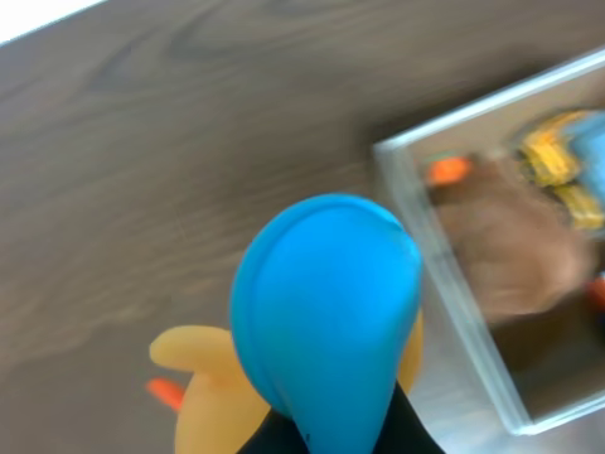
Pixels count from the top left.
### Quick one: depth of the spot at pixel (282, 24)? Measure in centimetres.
Roughly 41.9 centimetres.

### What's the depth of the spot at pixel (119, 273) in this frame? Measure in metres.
Roughly 0.382 metres.

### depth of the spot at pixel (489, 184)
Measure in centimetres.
Roughly 26.8 centimetres.

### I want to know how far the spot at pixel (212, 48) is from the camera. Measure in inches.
Roughly 16.8 inches.

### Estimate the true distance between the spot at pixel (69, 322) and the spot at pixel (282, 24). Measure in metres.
Roughly 0.348 metres.

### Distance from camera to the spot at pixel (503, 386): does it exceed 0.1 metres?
Yes.

